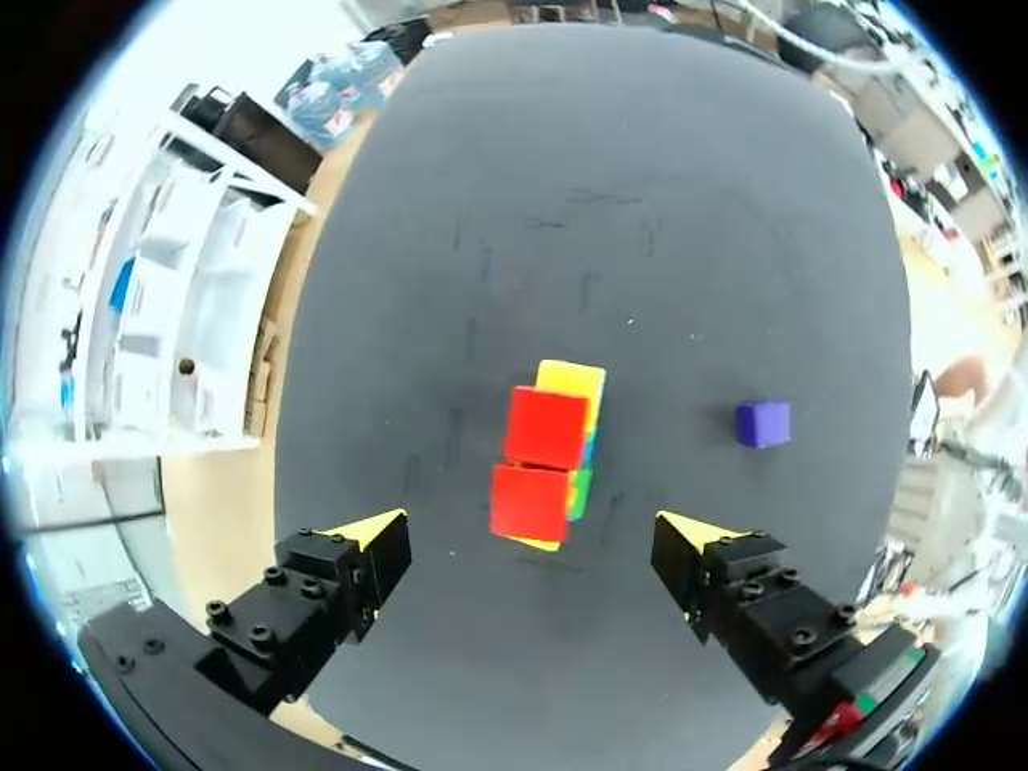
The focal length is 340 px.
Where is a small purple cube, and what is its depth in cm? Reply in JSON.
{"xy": [762, 421], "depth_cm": 19.3}
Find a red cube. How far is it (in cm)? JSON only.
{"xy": [543, 421], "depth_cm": 13.1}
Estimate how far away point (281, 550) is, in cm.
6.2
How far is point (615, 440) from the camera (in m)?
0.239
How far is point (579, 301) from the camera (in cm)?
24.8
